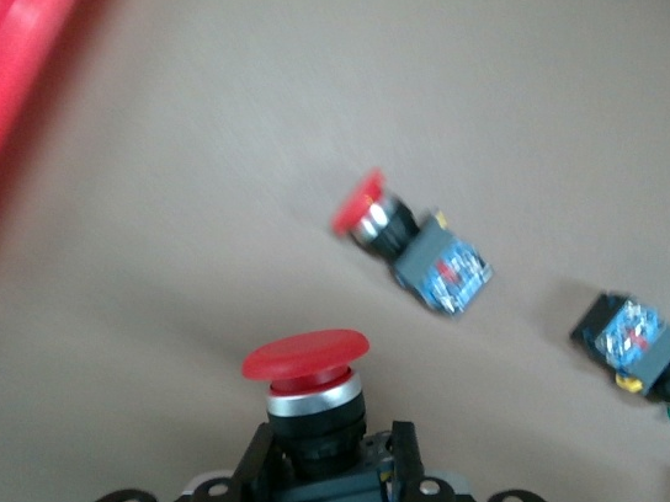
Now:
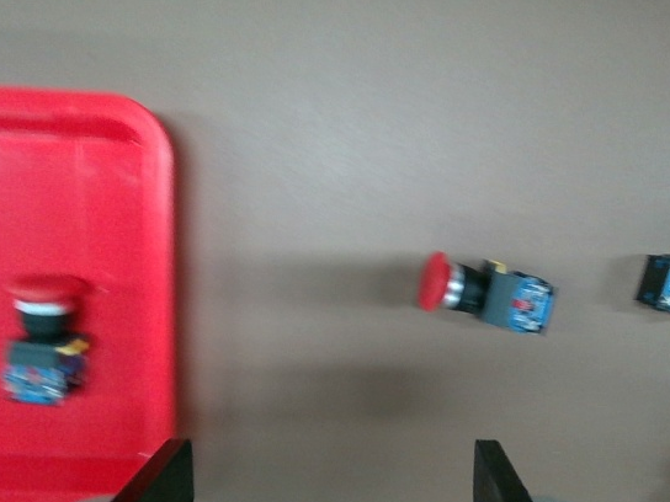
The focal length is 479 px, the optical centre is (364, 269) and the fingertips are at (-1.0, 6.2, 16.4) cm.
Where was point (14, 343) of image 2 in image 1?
out of view
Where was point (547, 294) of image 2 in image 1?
[479, 275]
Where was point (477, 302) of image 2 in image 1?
[398, 243]
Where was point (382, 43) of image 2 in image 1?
out of view
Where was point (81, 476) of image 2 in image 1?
out of view
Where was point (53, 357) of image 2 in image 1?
out of view
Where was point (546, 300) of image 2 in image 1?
[475, 280]
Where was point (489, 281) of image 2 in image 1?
[420, 230]
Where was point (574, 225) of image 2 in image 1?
[540, 220]
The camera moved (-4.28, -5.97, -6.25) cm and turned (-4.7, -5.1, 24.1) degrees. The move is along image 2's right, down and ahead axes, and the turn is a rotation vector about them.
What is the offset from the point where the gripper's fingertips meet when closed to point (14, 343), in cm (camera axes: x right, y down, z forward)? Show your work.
Match in image 1: out of view, so can't triangulate
Estimated depth ≈ 29.1 cm
Right of the camera ≈ -21.6 cm
Down from the camera ≈ 4.6 cm
Offset = (right, down, depth) - fingertips = (-21.6, 4.6, 29.1) - (-1.0, 6.2, 16.4) = (-20.6, -1.6, 12.7) cm
Between the fingers? no
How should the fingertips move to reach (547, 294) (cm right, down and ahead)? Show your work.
Match in image 1: (479, 275)
Lens distortion: small
Corrected for the turn = (479, 275) rotated by (4.7, 5.1, -24.1) degrees = (509, 178)
Shift in y = 178 - 294 = -116 px
Pixels from centre = 178 - 269 = -91 px
Depth = (focal length × move down - pixels from centre × move ahead) / shift = (479 × (-5.97) - (-91) × (-6.25)) / (-116) = (-2859.63 - 568.75) / (-116) = -3428.38 / (-116) = 29.6 cm
Right of the camera = (x - centre x) × depth / focal length = (547 - 364) × 29.6 / 479 = 11.3 cm
Down from the camera = (y - centre y) × depth / focal length = (294 - 269) × 29.6 / 479 = 1.5 cm
Offset = (right, down, depth) - fingertips = (11.3, 1.5, 29.6) - (-1.0, 6.2, 16.4) = (12.3, -4.7, 13.2) cm
Between the fingers? no
